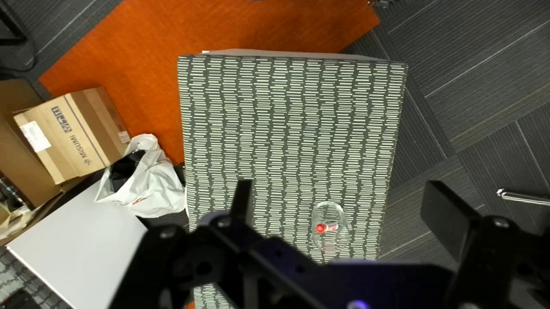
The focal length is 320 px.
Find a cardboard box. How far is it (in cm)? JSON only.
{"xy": [73, 129], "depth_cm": 111.4}
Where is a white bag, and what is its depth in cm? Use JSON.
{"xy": [151, 193], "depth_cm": 122.7}
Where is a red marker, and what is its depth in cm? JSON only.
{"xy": [323, 228], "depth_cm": 66.3}
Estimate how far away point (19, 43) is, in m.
1.22
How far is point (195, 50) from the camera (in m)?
1.20
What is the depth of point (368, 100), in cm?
66.4
